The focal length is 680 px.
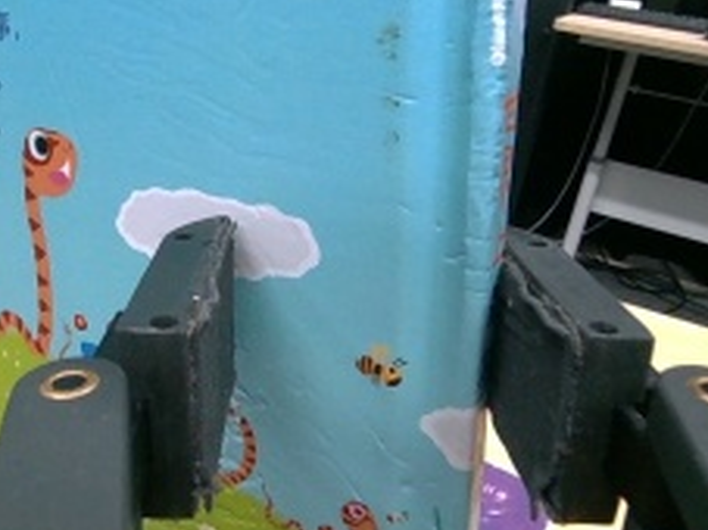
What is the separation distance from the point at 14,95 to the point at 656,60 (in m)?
1.870

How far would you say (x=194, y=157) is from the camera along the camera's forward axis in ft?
0.317

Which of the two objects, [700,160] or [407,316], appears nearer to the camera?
[407,316]

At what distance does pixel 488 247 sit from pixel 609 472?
2.9 cm

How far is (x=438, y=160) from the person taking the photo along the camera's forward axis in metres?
0.083

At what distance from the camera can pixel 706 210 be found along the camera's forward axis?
5.846ft

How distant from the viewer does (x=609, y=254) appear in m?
2.170

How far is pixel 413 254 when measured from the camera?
0.087 metres

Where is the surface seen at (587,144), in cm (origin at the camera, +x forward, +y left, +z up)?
(185.0, -61.7, 32.1)

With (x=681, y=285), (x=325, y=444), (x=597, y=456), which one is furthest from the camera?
(x=681, y=285)

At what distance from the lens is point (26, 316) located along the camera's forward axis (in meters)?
0.138

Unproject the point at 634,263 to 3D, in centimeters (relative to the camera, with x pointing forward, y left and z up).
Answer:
(215.3, -85.6, 0.6)

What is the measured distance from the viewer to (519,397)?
0.289 ft

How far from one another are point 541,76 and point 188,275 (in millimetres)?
1634

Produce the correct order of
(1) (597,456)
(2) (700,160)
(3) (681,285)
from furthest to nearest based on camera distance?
(3) (681,285), (2) (700,160), (1) (597,456)

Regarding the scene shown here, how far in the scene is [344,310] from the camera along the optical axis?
0.305 feet

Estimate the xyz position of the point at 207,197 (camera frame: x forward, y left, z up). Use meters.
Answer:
(0.098, 0.022, 0.010)

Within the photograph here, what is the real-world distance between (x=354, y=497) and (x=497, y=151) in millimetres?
54

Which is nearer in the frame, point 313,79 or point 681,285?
point 313,79

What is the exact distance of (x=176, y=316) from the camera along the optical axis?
72 millimetres

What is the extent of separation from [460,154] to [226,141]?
1.29 inches

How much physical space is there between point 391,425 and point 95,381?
0.044m
